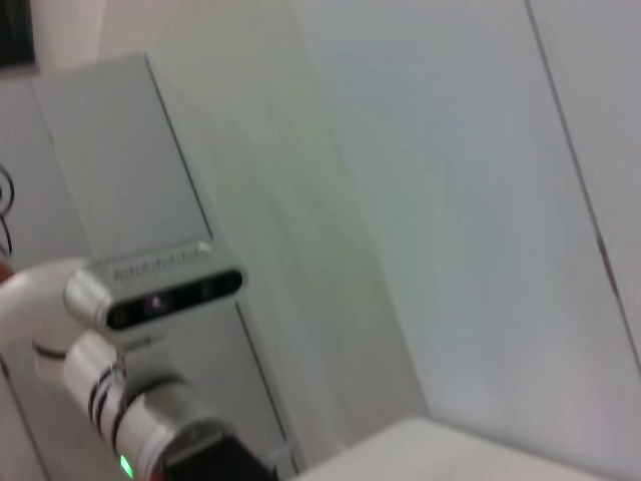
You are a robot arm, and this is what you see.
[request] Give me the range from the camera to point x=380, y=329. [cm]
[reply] 111.4 centimetres
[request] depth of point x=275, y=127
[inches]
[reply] 49.3 inches
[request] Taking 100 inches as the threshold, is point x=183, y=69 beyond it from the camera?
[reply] no
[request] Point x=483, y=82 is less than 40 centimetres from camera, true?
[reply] no
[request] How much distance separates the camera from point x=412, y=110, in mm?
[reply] 663 millimetres
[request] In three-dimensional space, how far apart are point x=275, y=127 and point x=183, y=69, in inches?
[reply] 20.4 inches
